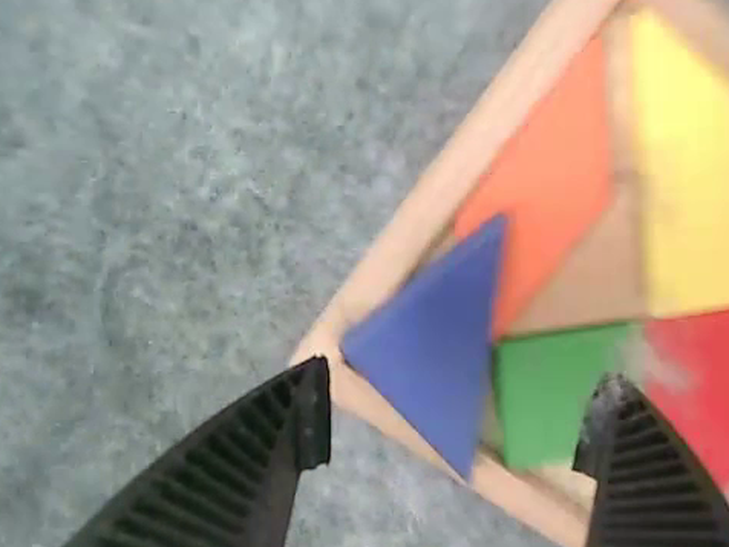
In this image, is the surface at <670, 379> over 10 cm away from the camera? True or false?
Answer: true
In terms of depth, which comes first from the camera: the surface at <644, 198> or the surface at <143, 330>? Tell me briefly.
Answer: It looks like the surface at <644, 198> is nearer.
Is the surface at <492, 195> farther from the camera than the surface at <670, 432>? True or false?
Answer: true
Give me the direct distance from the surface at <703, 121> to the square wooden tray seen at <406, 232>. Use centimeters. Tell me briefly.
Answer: The distance is about 6.8 cm.
